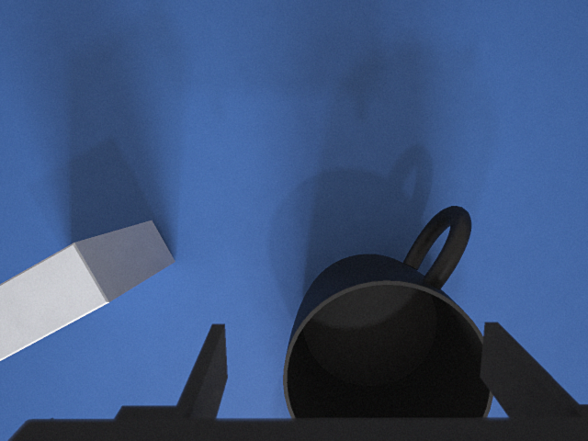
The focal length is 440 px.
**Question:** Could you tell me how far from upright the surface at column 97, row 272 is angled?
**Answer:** 1 deg.

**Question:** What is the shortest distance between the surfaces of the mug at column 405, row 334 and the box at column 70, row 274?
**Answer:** 8.6 cm.

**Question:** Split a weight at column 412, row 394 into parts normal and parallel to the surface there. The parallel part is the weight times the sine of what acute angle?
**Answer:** 86 deg.

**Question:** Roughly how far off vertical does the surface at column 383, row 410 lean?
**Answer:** 3 deg.

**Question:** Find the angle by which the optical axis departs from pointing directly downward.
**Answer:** 7 deg.

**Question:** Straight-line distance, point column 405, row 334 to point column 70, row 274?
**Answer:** 20.2 cm.

